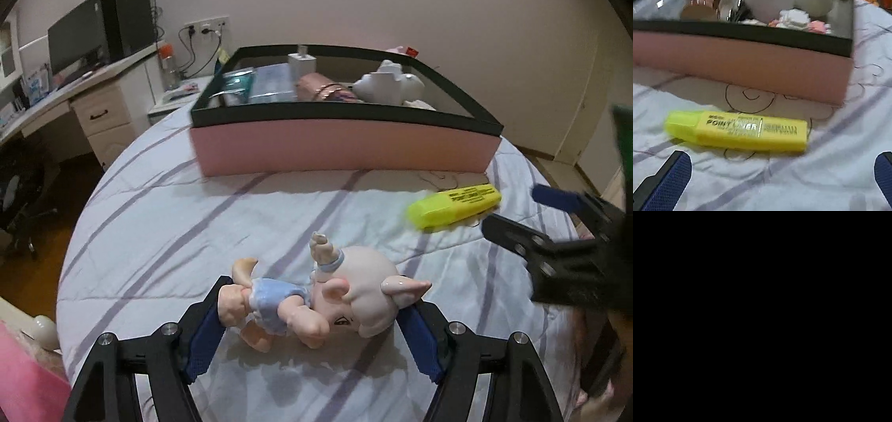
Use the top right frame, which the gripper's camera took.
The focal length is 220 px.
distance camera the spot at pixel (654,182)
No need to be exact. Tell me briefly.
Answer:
From the lens, the spot at pixel (654,182) is about 8 cm away.
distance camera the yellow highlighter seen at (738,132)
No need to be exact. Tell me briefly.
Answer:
From the lens, the yellow highlighter seen at (738,132) is about 14 cm away.
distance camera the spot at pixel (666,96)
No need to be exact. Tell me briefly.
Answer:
From the lens, the spot at pixel (666,96) is about 18 cm away.
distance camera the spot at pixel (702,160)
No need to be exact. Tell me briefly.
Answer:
From the lens, the spot at pixel (702,160) is about 14 cm away.
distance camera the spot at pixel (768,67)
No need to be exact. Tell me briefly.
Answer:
From the lens, the spot at pixel (768,67) is about 15 cm away.
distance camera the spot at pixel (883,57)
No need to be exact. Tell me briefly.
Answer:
From the lens, the spot at pixel (883,57) is about 19 cm away.
